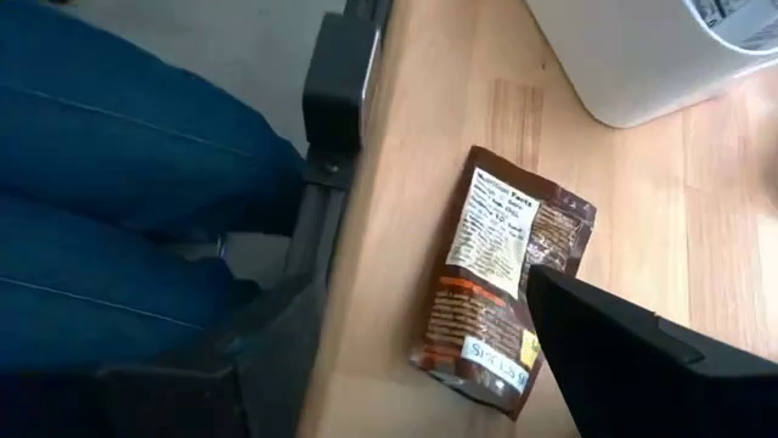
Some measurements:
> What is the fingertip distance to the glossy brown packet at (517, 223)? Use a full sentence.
The glossy brown packet is located 0.116 m from the end effector's fingertips.
